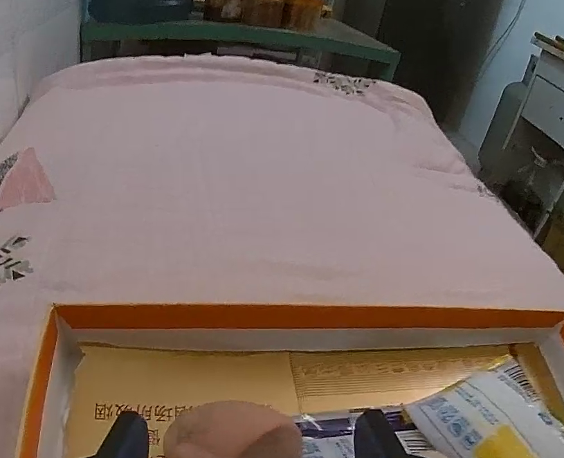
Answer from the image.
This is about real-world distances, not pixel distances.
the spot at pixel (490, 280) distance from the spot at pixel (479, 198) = 141 millimetres.
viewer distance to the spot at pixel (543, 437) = 142 millimetres.
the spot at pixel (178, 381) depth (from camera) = 175 millimetres.
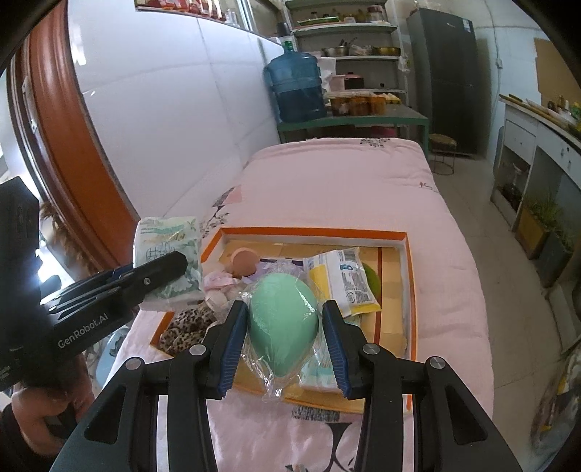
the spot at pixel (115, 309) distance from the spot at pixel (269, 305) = 80 millimetres.
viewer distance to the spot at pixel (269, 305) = 107 millimetres.
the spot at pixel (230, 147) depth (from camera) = 643 millimetres.
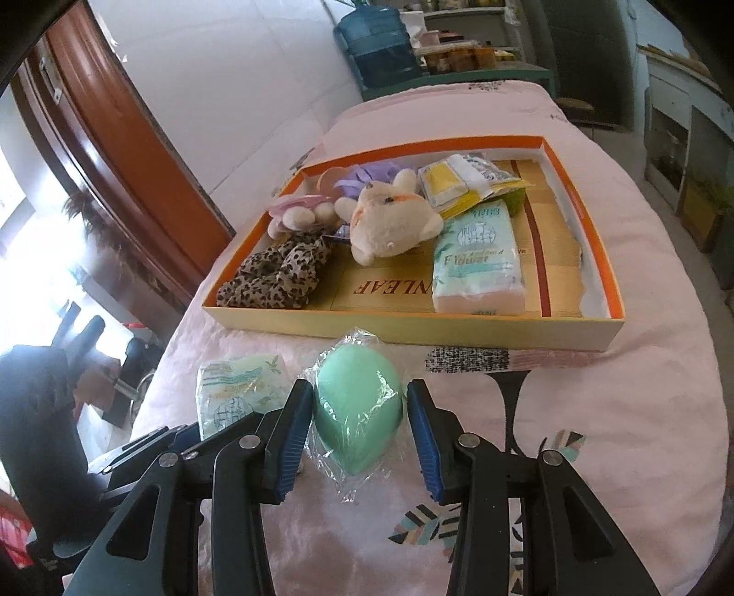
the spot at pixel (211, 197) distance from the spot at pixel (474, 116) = 443 millimetres.
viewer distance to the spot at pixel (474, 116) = 367 millimetres.
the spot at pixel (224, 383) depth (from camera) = 147 millimetres.
